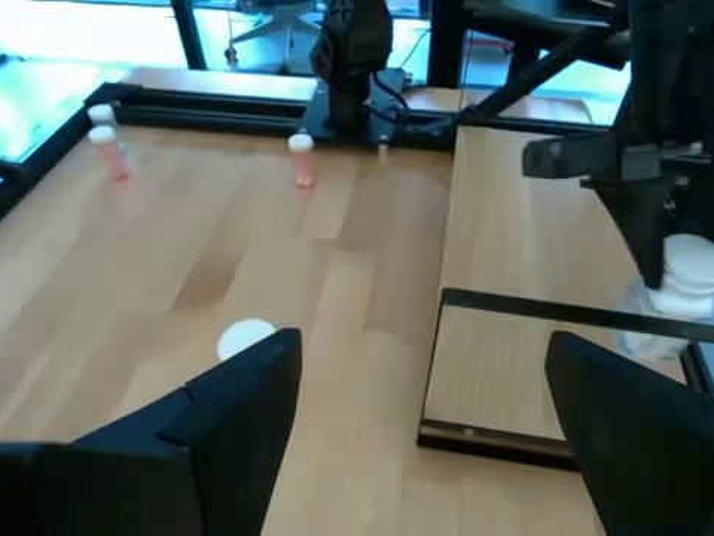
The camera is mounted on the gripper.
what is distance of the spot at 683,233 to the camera 30.7cm
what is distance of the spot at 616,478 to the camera 7.7cm
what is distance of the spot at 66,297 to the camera 48.5cm
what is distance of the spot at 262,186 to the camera 60.2cm
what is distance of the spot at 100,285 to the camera 49.5cm
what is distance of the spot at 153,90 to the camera 74.0cm
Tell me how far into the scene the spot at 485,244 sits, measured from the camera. 46.1cm
